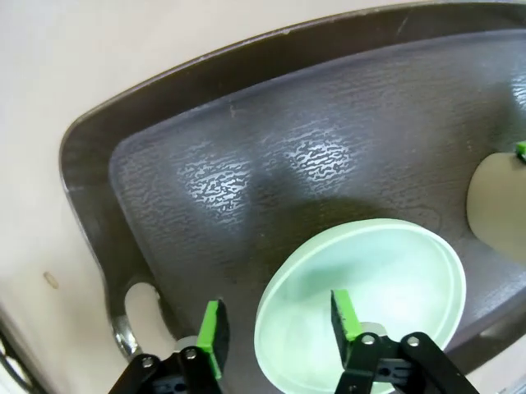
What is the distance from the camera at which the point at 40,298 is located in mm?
161

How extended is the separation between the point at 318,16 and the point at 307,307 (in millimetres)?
168

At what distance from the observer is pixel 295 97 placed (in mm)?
154

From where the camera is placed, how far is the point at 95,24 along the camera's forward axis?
12.9cm

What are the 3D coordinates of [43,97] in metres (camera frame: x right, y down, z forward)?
(-0.124, -0.061, 0.134)

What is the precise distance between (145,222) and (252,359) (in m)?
0.12

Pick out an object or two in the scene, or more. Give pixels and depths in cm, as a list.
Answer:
- mint bowl (387, 279): 15.7 cm

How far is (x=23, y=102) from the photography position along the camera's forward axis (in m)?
0.13

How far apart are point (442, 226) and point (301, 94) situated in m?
0.14

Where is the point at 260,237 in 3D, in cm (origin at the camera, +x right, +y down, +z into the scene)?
(0.1, 1.9, 17.1)

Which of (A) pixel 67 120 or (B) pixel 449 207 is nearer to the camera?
(A) pixel 67 120

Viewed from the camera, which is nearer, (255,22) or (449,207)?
(255,22)

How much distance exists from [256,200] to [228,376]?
0.443 feet

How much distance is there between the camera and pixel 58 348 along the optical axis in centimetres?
17.2

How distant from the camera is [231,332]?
0.18 metres

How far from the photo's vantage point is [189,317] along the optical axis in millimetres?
178

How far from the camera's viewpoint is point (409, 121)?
16.6cm
